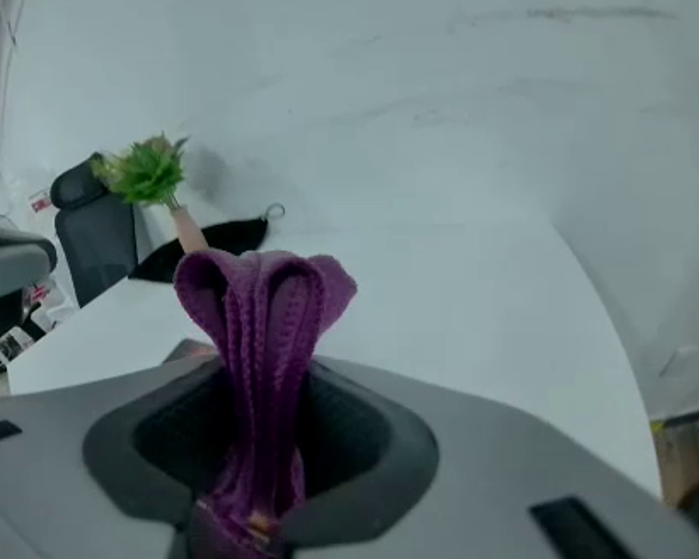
From the camera, how far is the spot at pixel 215,65?
34.4 centimetres from the camera.
How much larger is the depth of the white counter at pixel 445,283 than that of the spot at pixel 173,380?
Approximately 26.7 centimetres.
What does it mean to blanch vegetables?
Boil briefly, then chill in ice water
If you measured straight from the green plant at pixel 142,171 to the purple cloth at pixel 270,307 with a ruler, what would you get?
Around 47.2 centimetres, point to point.
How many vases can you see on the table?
Just one
Order the purple cloth at pixel 270,307 and the green plant at pixel 142,171 by distance to the camera: which is closest?
The purple cloth.
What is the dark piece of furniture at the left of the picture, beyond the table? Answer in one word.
Chair
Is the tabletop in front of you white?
Yes, it is.
